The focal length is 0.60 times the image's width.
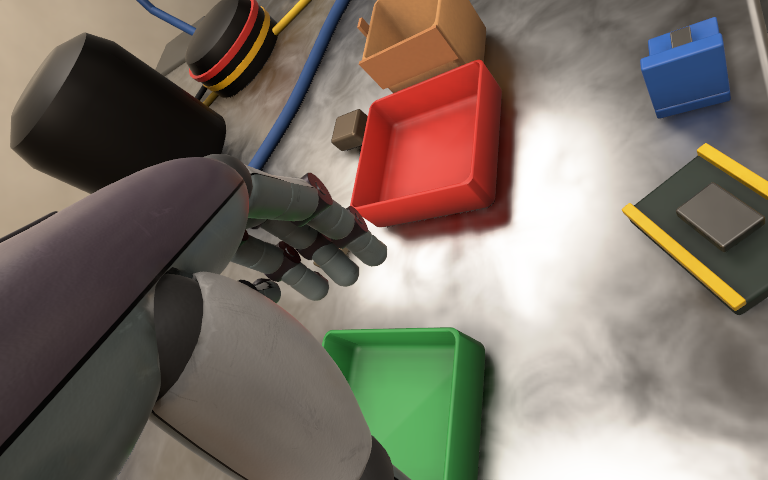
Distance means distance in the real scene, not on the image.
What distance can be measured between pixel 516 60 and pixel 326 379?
19.86 inches

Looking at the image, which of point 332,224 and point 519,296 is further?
point 519,296

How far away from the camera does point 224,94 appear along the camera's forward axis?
0.975 meters

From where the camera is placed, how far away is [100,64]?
741mm

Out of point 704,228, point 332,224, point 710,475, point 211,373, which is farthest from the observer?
point 704,228

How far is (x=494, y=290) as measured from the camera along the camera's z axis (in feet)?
1.367

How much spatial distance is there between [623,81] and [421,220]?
0.753ft

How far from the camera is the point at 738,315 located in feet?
0.990

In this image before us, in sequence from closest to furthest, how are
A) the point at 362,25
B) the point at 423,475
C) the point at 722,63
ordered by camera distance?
the point at 722,63 → the point at 423,475 → the point at 362,25

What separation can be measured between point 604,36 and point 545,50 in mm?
59

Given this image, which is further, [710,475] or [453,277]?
[453,277]

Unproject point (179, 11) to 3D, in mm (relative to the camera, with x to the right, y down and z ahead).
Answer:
(-1001, -1118, 2286)

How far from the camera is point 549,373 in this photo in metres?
0.359

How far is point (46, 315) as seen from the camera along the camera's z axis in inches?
2.38

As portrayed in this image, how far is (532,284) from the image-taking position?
397mm

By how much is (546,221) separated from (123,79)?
710 mm

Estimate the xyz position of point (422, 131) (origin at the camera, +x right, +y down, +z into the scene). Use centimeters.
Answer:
(4.6, -12.9, 55.6)

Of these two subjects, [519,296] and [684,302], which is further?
[519,296]

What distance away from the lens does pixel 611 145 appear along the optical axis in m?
0.404

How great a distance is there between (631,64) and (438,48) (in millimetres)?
181

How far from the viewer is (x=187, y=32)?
1.227 meters

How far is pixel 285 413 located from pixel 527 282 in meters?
0.347

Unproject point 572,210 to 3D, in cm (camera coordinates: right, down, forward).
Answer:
(16.2, -2.5, 40.2)
